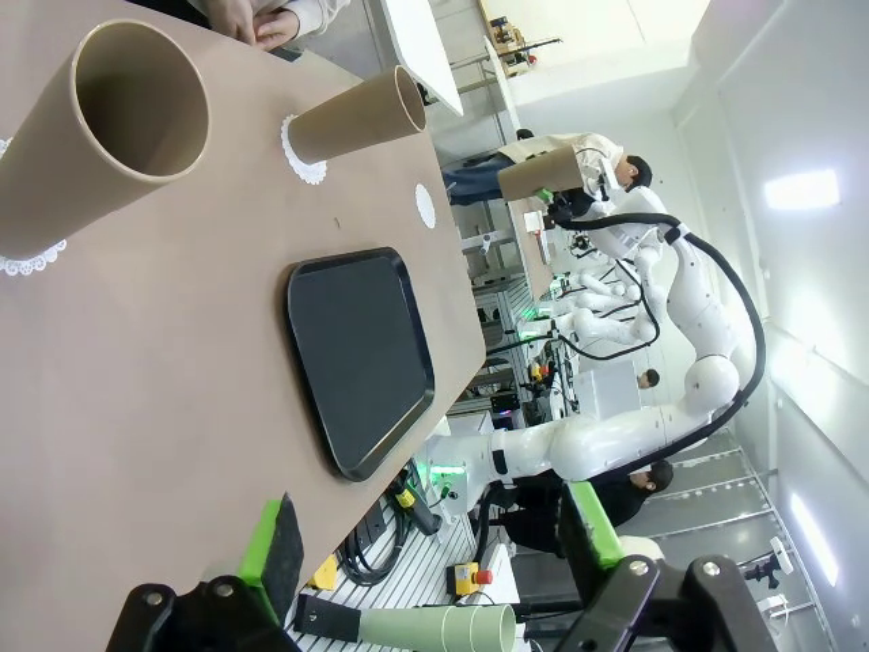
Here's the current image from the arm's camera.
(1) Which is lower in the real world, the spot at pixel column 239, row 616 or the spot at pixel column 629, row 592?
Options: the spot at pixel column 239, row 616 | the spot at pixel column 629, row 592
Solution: the spot at pixel column 239, row 616
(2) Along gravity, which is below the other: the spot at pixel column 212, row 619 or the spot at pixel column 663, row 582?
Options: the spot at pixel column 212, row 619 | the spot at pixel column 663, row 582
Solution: the spot at pixel column 212, row 619
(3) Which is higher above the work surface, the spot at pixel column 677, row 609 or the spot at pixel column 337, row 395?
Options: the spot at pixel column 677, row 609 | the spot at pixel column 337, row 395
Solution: the spot at pixel column 677, row 609
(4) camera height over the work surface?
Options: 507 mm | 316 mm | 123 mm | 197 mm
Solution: 316 mm
